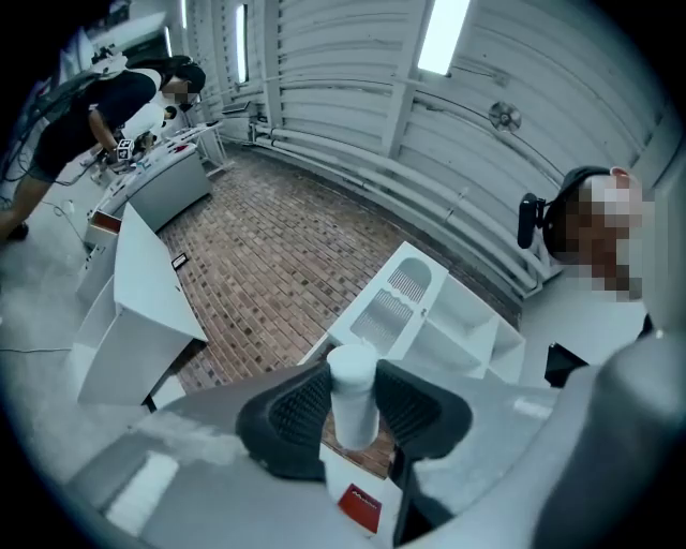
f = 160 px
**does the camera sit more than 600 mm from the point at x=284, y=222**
Yes.

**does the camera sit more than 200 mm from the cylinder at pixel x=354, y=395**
No.

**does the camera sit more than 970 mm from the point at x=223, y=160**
Yes.

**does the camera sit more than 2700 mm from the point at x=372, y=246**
No.

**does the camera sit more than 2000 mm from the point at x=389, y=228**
No.

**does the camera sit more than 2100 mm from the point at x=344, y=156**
No.

